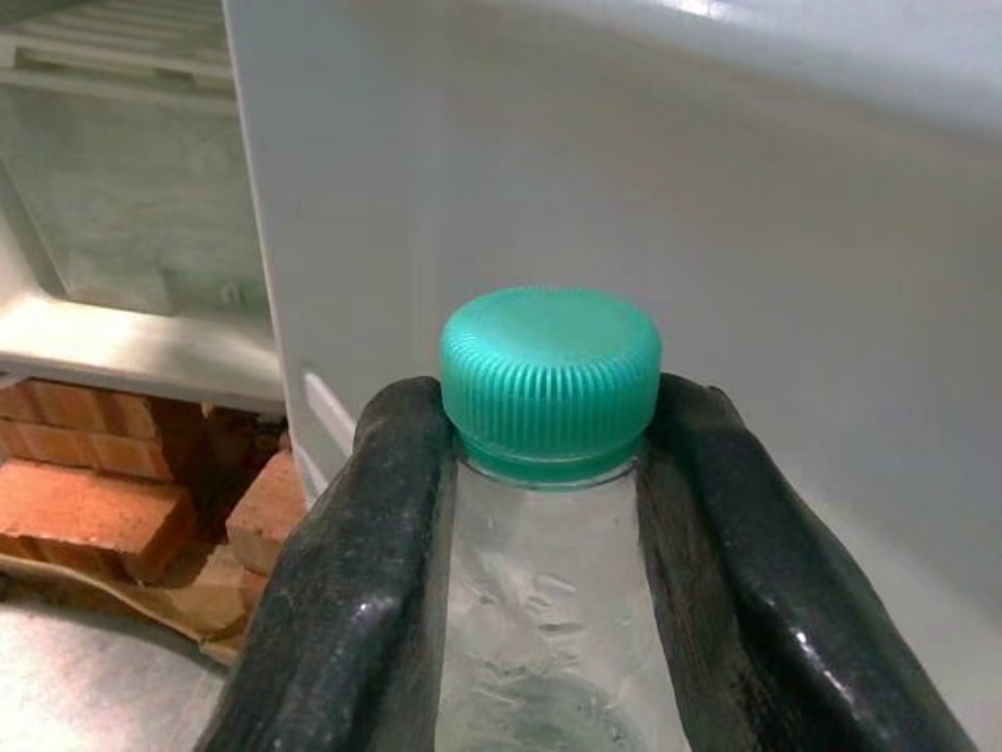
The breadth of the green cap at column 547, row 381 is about three centimetres.
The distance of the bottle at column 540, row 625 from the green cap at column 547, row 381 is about five centimetres.
